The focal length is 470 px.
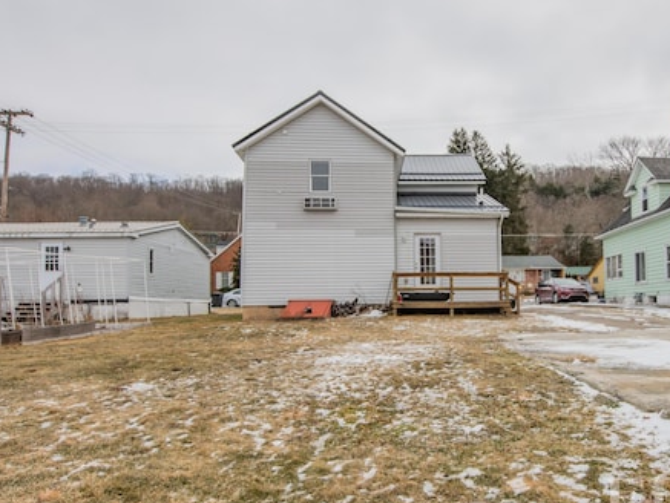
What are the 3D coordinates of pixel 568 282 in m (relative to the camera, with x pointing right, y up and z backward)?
(14.08, -1.90, -27.67)

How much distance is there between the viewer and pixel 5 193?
87.9 ft

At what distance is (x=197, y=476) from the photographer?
3.47m

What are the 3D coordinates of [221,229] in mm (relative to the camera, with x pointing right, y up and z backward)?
(-15801, 3045, -68011)

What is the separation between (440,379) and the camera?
5.83 meters

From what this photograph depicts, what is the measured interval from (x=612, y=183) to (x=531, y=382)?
72.0m

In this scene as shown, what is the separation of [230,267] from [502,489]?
49.3 m

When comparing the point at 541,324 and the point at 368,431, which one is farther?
the point at 541,324

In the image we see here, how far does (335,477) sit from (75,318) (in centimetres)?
1558

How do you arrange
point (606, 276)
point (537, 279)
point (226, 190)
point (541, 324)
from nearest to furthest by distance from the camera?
point (541, 324) < point (606, 276) < point (537, 279) < point (226, 190)

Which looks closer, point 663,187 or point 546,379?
point 546,379

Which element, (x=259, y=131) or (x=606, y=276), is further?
(x=606, y=276)

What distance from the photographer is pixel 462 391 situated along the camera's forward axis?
205 inches

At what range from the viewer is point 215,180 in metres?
78.5

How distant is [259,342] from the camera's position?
34.3ft

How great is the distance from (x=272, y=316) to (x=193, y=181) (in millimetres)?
65188

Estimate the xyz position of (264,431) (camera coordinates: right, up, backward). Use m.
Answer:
(-0.64, -1.65, -4.34)

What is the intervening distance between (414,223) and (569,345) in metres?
8.93

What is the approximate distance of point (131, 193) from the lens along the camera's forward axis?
68.4m

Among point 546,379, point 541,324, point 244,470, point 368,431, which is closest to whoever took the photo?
point 244,470

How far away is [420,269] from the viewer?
16636 mm

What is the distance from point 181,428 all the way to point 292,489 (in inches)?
72.9

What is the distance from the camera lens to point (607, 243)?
2791cm
